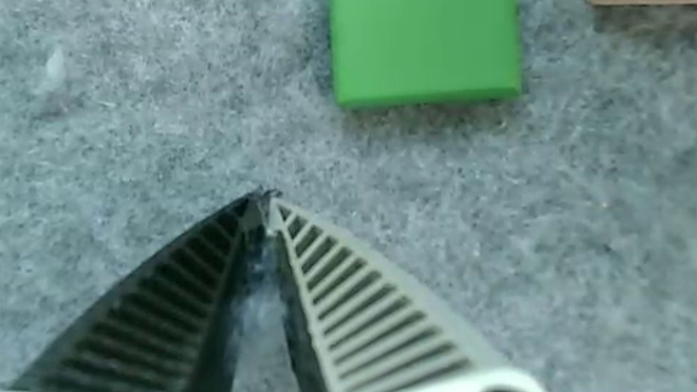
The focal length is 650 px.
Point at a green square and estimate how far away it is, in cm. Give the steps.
Position in the image: (424, 9)
Edges: (329, 15), (517, 3)
Size in pixels = √((517 − 329)² + (15 − 3)²) = 188 px
Actual size ≈ 3.5 cm
Depth = focal length × actual size / size in pixels = 650 × 3.5 / 188 = 12.1 cm
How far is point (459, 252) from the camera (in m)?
0.13
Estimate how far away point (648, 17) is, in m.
0.13
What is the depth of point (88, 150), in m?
0.14
